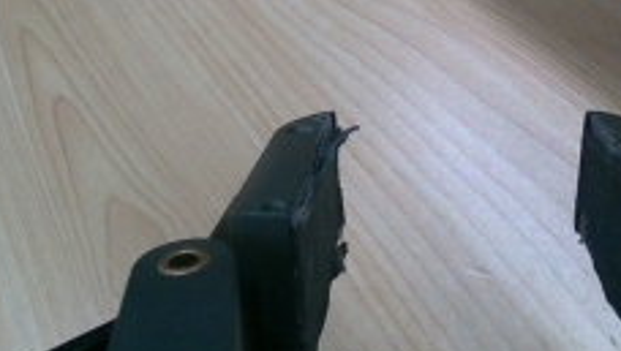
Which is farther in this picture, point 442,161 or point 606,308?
point 442,161

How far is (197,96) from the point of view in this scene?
0.753ft

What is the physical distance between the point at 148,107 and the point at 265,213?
17.2cm

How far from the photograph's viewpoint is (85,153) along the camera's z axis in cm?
23.5

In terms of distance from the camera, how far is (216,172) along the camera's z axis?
21.1 centimetres

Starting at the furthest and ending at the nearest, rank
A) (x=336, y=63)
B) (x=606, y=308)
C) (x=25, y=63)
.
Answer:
(x=25, y=63) > (x=336, y=63) > (x=606, y=308)

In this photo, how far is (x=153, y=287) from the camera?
0.07 m

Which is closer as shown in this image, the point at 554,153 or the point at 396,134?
the point at 554,153

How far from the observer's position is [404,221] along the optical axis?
180 mm

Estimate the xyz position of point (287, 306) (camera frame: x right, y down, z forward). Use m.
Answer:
(-0.002, 0.016, 0.077)

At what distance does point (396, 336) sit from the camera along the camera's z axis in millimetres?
167

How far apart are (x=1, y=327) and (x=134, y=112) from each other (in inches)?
3.25

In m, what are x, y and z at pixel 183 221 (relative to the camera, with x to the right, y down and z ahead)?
(-0.041, 0.015, 0.207)

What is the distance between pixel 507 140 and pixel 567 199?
27mm

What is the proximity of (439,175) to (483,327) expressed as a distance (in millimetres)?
48

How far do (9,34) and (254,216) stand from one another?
0.823 ft

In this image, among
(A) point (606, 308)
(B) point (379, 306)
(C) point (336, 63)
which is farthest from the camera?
(C) point (336, 63)

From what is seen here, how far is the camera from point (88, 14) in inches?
10.66

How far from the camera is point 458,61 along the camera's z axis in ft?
0.65

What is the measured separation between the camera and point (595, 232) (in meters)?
0.09

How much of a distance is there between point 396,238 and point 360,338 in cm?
3.0

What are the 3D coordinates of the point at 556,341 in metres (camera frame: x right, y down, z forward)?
(0.065, 0.044, 0.151)

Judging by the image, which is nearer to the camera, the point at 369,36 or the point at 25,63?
the point at 369,36
